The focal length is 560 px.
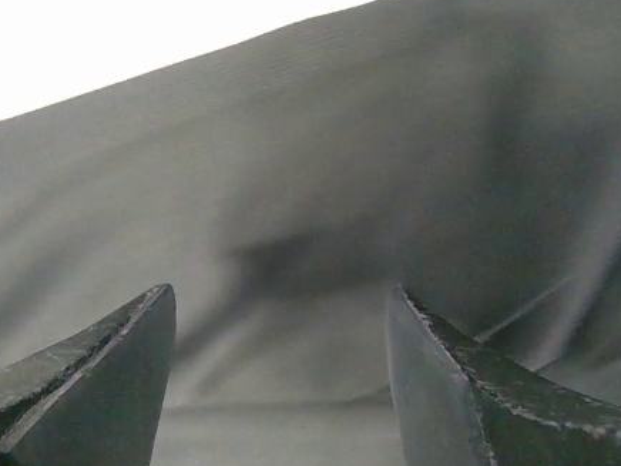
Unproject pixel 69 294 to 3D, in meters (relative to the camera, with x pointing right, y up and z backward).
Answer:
(-0.082, -0.021, -0.187)

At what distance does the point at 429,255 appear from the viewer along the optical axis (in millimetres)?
146

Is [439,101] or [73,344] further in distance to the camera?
[439,101]

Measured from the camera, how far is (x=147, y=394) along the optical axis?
4.74 inches

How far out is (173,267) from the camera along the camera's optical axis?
170mm

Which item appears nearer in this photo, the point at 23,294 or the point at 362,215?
the point at 362,215

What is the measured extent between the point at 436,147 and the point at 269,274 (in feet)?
0.20

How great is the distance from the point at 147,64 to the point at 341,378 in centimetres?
10.5

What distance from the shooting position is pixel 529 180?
5.15 inches

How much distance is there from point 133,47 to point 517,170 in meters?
0.10

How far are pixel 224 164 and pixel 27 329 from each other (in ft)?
0.35

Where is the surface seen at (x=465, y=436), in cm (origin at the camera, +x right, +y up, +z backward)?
(2.1, -2.8, -7.6)

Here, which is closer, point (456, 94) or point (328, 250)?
point (456, 94)

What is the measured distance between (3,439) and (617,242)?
0.13 m

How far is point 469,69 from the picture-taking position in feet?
0.41

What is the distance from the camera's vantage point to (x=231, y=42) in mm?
136

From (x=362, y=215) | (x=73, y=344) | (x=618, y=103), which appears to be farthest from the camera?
(x=362, y=215)

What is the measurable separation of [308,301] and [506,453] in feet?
0.34

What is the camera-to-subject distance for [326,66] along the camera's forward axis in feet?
0.43

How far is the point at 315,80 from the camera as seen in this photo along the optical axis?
0.14 m

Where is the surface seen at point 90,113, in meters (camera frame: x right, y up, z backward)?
(-0.062, 0.034, -0.155)

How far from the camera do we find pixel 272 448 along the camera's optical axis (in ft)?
0.63

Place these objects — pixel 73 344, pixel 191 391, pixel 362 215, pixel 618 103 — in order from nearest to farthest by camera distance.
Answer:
pixel 73 344 → pixel 618 103 → pixel 362 215 → pixel 191 391
